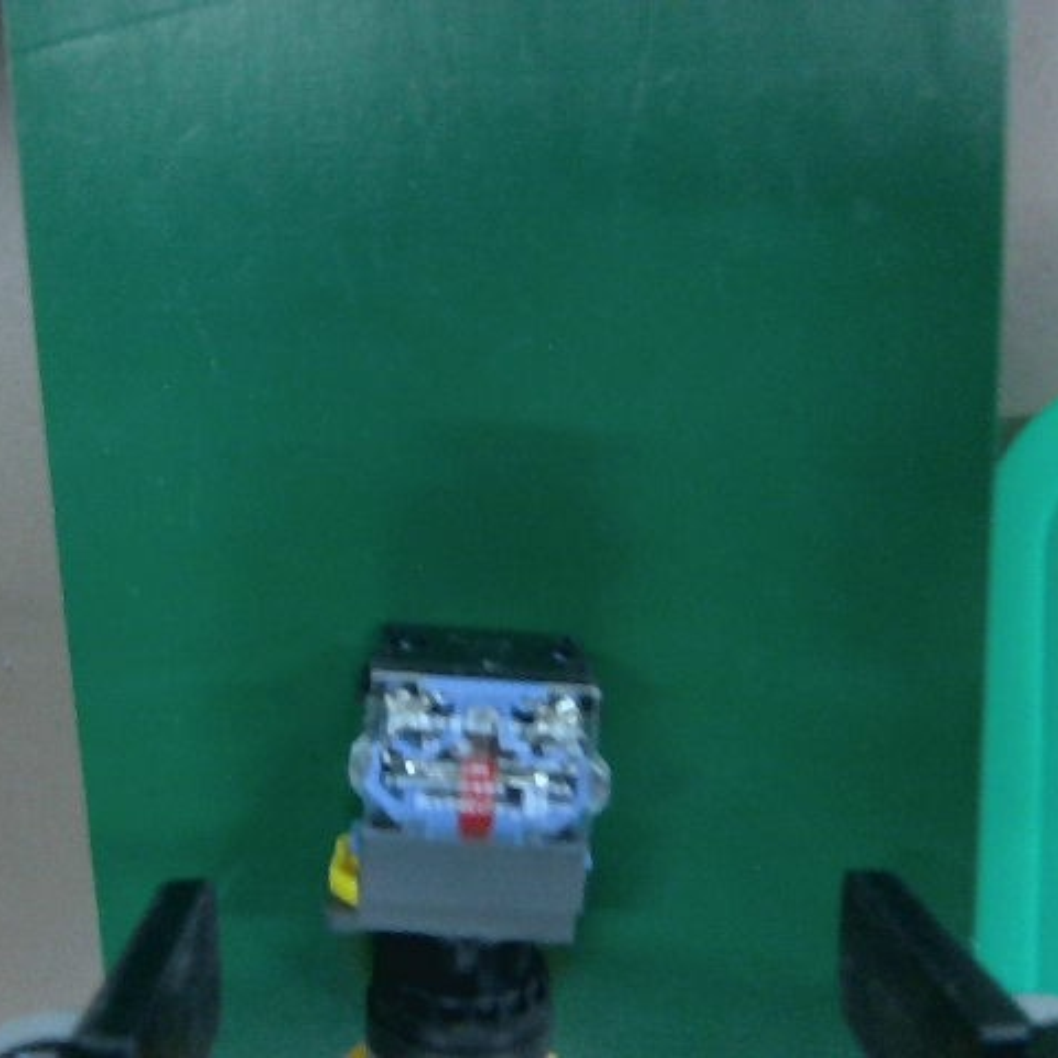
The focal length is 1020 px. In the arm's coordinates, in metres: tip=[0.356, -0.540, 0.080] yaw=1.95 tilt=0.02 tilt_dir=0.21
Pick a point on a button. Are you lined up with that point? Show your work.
Button: at (474, 803)
Where the gripper would land: (525, 905)
Error right in the image: about -0.007 m
Error up in the image: about 0.022 m
Image right, in the arm's axes = (cos(yaw), sin(yaw)) = (cos(1.95), sin(1.95)) = (-0.370, 0.929)
Image up, in the arm's axes = (-sin(yaw), cos(yaw)) = (-0.929, -0.370)
Move = error right * image right + error up * image up = -0.007 * (-0.370, 0.929) + 0.022 * (-0.929, -0.370) = (-0.018, -0.015) m
New position = tip + move = (0.356, -0.540) + (-0.018, -0.015) = (0.338, -0.555) m
Distance to move = sqrt((-0.018)^2 + (-0.015)^2) = 0.023 m
Lined up (within 0.02 m)? 0.023 >= 0.02, so no
